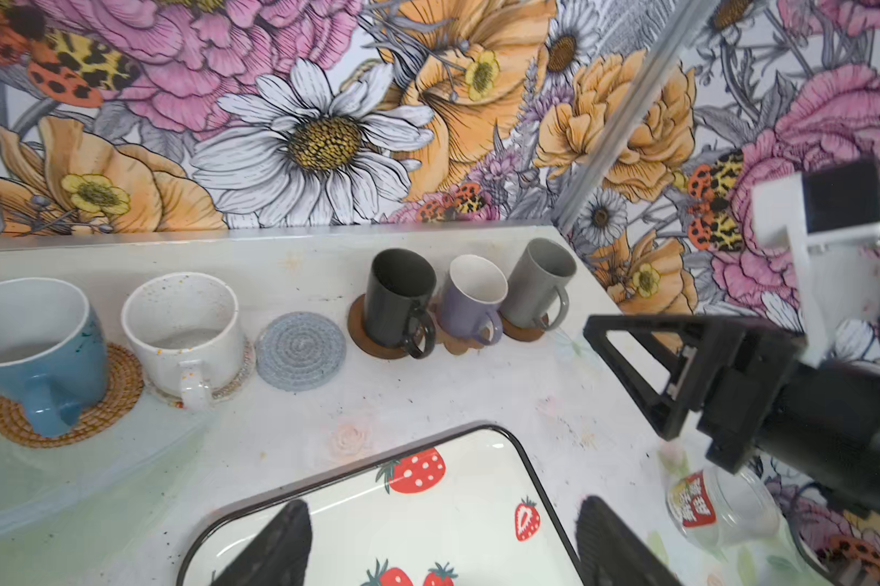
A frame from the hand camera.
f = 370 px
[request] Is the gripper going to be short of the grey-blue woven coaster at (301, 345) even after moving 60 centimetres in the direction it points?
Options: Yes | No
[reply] No
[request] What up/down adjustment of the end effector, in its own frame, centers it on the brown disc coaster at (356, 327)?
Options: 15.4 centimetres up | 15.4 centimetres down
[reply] 15.4 centimetres down
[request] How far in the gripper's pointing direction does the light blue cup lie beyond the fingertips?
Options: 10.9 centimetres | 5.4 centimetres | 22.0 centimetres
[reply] 22.0 centimetres
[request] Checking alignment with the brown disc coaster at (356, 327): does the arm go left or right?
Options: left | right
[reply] left
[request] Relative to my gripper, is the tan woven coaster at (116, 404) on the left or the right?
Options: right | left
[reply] left
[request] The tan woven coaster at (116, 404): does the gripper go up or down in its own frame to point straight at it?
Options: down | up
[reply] down
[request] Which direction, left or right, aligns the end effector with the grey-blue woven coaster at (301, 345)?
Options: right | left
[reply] left
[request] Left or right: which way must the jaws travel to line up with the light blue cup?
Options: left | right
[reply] left
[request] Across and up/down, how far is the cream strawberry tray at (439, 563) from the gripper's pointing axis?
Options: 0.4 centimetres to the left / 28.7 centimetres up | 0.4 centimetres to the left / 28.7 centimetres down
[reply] 0.4 centimetres to the left / 28.7 centimetres down
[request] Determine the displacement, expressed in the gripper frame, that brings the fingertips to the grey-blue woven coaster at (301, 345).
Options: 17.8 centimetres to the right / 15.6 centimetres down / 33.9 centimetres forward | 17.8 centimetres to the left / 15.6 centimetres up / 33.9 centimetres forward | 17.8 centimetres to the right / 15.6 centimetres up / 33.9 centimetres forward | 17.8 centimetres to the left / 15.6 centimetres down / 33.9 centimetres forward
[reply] 17.8 centimetres to the left / 15.6 centimetres down / 33.9 centimetres forward
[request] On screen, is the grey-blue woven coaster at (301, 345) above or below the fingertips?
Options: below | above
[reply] above
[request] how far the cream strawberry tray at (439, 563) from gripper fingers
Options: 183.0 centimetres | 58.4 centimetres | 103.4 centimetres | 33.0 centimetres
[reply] 33.0 centimetres
